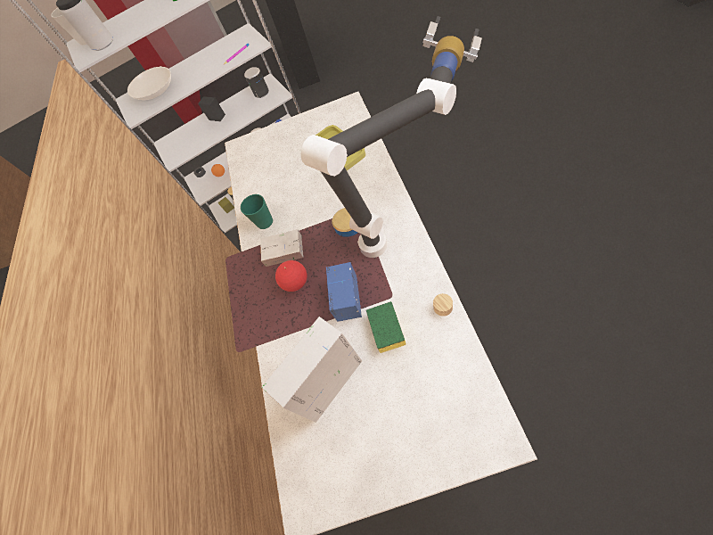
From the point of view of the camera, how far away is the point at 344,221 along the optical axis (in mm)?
1088

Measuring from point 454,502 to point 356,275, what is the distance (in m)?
0.88

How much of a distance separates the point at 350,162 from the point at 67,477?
1.00 metres

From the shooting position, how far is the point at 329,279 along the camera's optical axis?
37.78 inches

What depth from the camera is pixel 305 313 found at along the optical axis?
1014mm

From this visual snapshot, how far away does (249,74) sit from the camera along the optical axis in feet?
5.61

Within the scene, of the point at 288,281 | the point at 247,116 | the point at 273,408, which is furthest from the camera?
the point at 247,116

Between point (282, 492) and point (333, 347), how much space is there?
1.148 ft

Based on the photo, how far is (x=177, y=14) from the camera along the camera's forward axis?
1312 mm

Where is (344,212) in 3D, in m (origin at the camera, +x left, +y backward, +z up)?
(0.034, -1.103, 0.157)

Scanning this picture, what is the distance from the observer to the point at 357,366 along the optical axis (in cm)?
91.2

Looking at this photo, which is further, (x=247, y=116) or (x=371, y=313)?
(x=247, y=116)

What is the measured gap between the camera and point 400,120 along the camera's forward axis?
0.76 meters

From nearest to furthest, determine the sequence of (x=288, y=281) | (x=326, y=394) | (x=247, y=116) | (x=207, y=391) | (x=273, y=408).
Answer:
(x=326, y=394) < (x=273, y=408) < (x=288, y=281) < (x=207, y=391) < (x=247, y=116)

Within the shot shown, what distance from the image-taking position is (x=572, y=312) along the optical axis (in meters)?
1.51

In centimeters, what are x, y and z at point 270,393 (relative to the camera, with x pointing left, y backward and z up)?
(16.1, -71.9, -23.6)

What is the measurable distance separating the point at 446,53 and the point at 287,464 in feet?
3.16

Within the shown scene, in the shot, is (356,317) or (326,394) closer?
(326,394)

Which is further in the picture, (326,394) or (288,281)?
(288,281)

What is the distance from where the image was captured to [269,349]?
0.99 meters

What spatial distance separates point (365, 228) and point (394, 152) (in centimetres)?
130.7

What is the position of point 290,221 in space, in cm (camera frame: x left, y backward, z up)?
(20.0, -117.6, 14.0)

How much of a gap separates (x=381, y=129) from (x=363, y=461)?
26.81 inches
